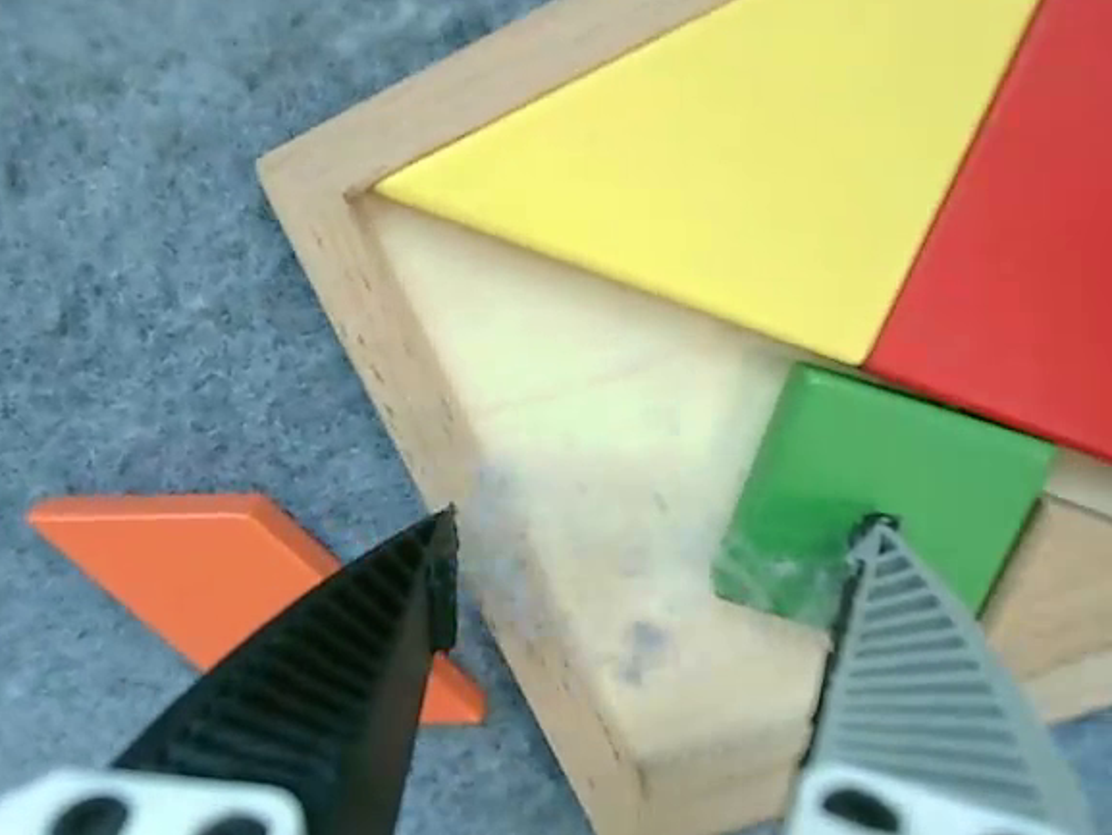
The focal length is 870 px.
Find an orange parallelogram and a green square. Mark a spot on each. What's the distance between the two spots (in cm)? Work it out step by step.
Orange parallelogram: at (216, 567), depth ≈ 13.0 cm
Green square: at (881, 484), depth ≈ 12.0 cm
Difference in the image plane ≈ 9.5 cm
Depth difference = 13.0 − 12.0 = 1.0 cm
Total distance = √(difference in the image plane² + depth difference²) = √(9.5² + 1.0²) = 9.6 cm
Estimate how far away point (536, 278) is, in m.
0.123
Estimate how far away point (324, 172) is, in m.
0.114
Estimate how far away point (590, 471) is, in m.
0.130
